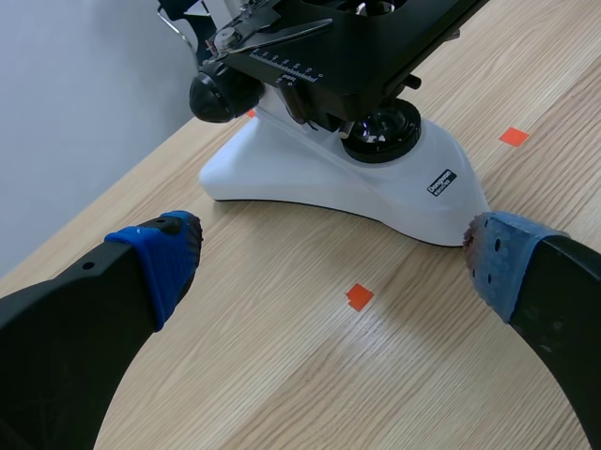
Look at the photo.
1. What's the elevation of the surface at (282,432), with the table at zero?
It's 0.000 metres up.
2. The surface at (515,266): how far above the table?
It's 0.199 metres up.
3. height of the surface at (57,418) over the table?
It's 0.234 metres up.
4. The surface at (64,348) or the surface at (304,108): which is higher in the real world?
The surface at (64,348) is higher.
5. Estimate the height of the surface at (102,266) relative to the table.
It's 0.240 metres up.
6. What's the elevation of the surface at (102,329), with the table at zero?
It's 0.233 metres up.
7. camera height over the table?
It's 0.292 metres up.
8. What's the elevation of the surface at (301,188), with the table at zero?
It's 0.041 metres up.
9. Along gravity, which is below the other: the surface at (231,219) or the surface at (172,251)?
It's the surface at (231,219).
